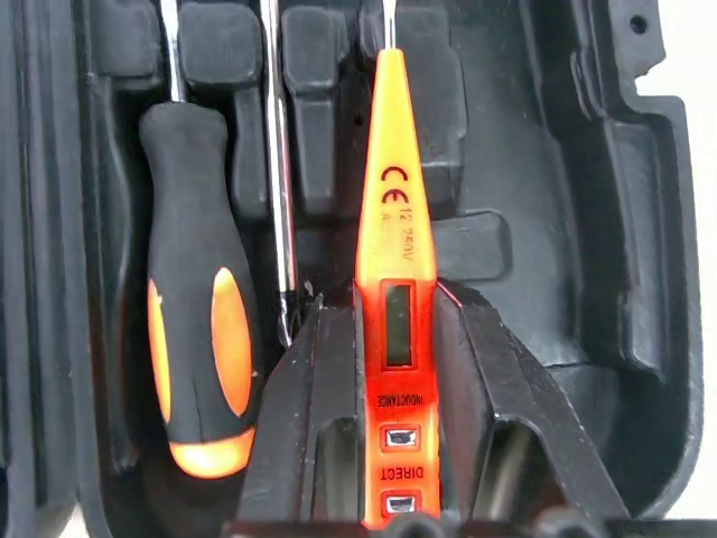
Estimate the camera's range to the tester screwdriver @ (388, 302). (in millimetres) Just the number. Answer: 88
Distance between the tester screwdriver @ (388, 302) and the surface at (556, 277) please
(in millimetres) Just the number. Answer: 58
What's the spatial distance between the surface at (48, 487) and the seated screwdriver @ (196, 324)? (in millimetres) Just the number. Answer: 43
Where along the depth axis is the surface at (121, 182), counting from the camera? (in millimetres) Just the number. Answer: 95
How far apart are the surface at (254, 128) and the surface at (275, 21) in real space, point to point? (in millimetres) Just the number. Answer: 27
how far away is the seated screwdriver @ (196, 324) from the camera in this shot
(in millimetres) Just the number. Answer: 92
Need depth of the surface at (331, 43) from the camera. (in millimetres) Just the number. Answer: 103
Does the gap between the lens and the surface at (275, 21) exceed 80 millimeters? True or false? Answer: true
